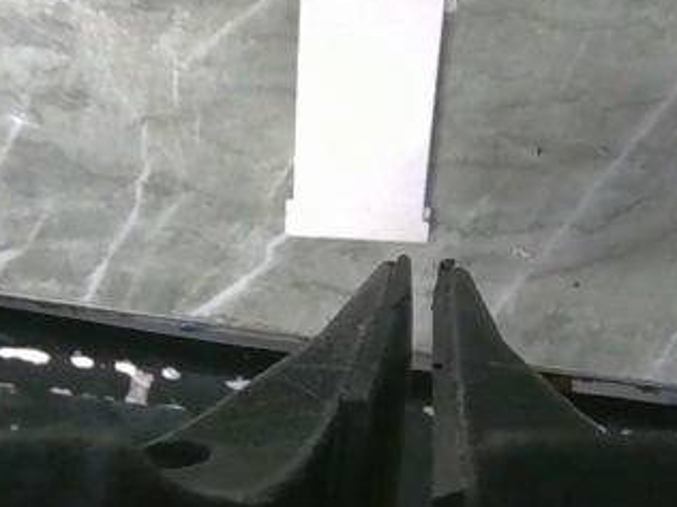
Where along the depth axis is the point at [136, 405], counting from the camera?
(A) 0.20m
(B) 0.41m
A
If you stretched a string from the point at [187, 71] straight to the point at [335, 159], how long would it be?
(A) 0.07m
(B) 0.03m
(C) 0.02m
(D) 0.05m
B
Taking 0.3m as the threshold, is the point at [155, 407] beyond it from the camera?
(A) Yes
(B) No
B
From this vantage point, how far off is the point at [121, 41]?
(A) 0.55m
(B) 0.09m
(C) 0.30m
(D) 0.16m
D
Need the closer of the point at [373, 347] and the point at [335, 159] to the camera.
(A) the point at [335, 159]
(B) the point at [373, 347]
B
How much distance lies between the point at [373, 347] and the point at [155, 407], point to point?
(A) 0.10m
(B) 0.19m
A
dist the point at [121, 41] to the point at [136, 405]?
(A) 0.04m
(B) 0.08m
B
